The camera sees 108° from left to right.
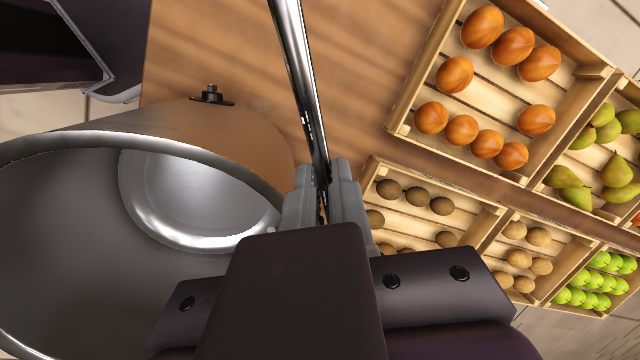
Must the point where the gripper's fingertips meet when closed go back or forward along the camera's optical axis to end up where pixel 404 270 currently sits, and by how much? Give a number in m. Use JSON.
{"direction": "back", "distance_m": 0.092}

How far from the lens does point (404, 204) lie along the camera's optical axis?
621 mm

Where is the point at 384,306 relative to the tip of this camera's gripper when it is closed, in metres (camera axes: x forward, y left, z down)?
(-0.099, -0.013, 0.033)

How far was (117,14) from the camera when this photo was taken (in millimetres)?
748

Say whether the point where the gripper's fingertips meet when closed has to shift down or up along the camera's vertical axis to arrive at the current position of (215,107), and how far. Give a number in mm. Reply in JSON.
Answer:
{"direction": "up", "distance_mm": 108}

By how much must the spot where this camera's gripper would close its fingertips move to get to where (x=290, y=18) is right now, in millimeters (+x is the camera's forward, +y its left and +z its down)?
(-54, 17, -70)

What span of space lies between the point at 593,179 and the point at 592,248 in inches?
9.12

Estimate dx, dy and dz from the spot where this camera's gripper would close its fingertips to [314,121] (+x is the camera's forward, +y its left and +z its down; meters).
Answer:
(-0.026, 0.007, -0.032)

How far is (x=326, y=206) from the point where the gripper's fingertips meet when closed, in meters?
0.022

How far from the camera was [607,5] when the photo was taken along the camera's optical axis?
48.59 inches

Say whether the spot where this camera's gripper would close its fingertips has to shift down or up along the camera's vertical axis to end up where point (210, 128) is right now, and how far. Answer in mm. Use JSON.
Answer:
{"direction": "up", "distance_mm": 54}

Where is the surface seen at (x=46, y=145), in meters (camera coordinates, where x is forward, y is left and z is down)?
(0.174, 0.203, -0.026)

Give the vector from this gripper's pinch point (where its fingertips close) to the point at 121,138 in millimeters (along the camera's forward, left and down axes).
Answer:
(22, 157, -31)

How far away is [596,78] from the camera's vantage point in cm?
51.4

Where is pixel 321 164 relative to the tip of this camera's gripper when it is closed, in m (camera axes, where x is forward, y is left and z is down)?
(-0.011, 0.003, -0.008)

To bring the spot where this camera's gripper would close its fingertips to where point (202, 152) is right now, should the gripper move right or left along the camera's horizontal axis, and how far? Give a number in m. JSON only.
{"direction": "left", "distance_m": 0.101}

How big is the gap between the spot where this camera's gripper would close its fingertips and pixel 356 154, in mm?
399

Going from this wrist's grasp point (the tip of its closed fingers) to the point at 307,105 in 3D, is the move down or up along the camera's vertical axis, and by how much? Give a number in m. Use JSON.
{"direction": "up", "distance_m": 0.039}

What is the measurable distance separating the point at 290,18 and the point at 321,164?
0.253ft
